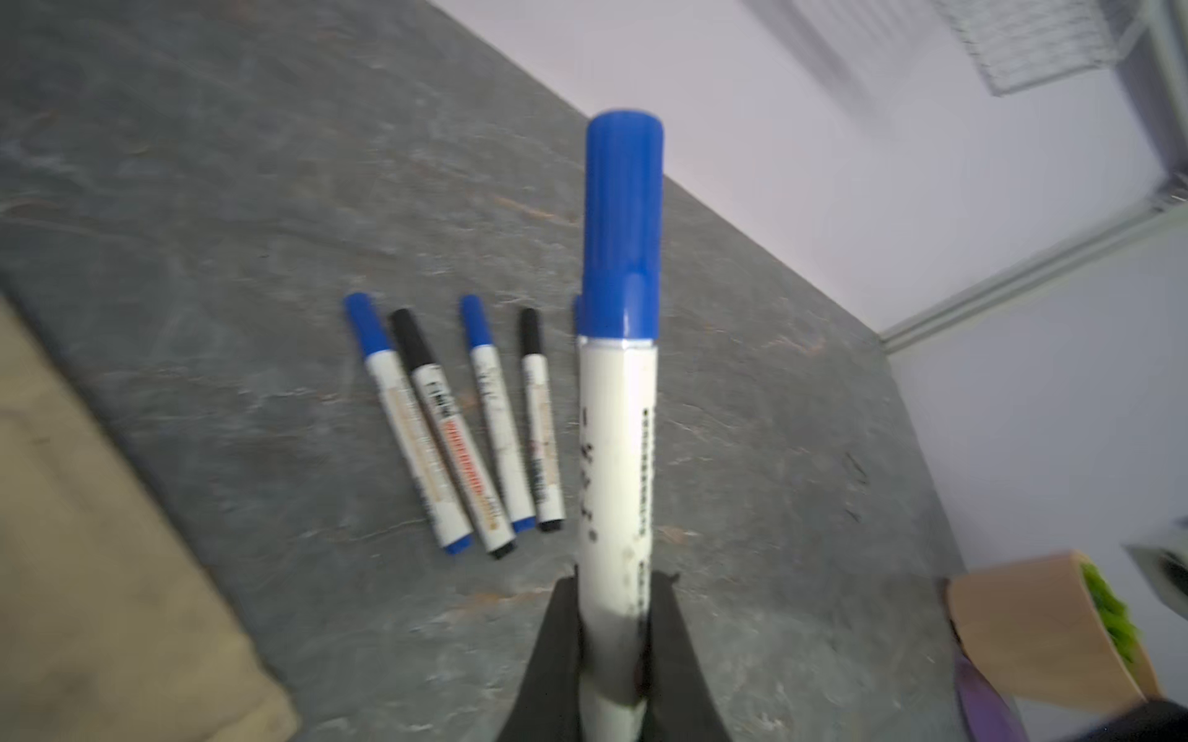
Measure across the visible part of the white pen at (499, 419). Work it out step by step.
Real size ≈ 13.7 cm
Edges: (471, 294), (524, 530)
Apparent size = √((524 − 471)² + (530 − 294)²) = 242 px
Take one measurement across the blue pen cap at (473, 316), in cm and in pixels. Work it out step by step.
Real size ≈ 3.3 cm
Edges: (467, 294), (481, 345)
Apparent size = √((481 − 467)² + (345 − 294)²) = 53 px
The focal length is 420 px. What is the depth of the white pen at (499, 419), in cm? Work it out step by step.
Depth = focal length × real size / apparent size = 420 × 13.7 / 242 = 23.8 cm
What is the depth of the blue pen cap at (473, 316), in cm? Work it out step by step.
Depth = focal length × real size / apparent size = 420 × 3.3 / 53 = 26.2 cm
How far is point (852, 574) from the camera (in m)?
0.395
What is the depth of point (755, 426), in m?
0.405
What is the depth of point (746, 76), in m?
0.455
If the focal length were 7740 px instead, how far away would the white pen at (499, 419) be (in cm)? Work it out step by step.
Depth = focal length × real size / apparent size = 7740 × 13.7 / 242 = 438.2 cm
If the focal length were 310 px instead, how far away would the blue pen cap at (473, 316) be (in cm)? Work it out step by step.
Depth = focal length × real size / apparent size = 310 × 3.3 / 53 = 19.3 cm
